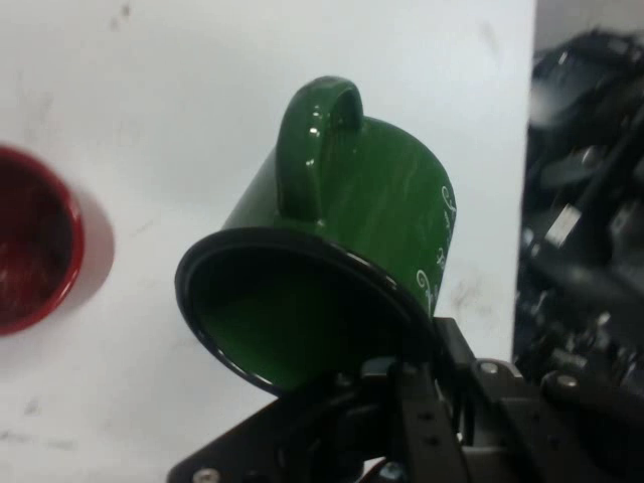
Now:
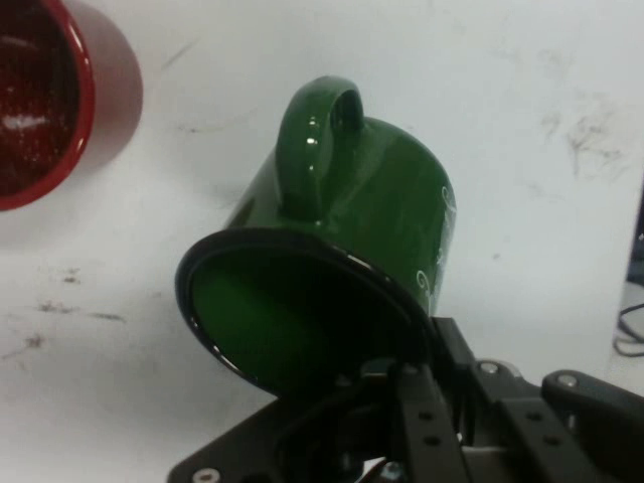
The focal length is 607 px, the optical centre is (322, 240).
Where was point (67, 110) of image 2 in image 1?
[48, 265]
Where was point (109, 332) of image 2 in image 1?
[59, 465]
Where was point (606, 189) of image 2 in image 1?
[486, 333]
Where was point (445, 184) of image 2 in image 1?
on the gripper
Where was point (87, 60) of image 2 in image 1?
[80, 223]
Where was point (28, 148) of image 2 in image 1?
[10, 296]
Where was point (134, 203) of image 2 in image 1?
[96, 344]
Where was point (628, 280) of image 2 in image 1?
hidden
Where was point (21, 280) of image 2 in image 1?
out of view
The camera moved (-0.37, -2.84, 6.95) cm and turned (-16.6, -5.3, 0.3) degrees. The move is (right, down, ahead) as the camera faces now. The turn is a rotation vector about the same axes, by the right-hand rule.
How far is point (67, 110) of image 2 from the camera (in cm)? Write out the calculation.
Same point in image 1: (48, 265)
Lens distortion: small
Without the rotation = (48, 265) rotated by (16.6, 5.3, -0.3) degrees = (106, 90)
Disparity in x = 106 − 67 = 39 px
Pixels from centre = 106 − 322 = -216 px
Depth = (focal length × move right − pixels from centre × move ahead) / disparity = (607 × (-0.37) − (-216) × 6.95) / 39 = (-224.59 − (-1501.2)) / 39 = 1276.61 / 39 = 32.7 cm
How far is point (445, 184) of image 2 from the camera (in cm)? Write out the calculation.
Same point in image 1: it moves with the camera, so can't triangulate
Estimated depth ≈ 20.6 cm
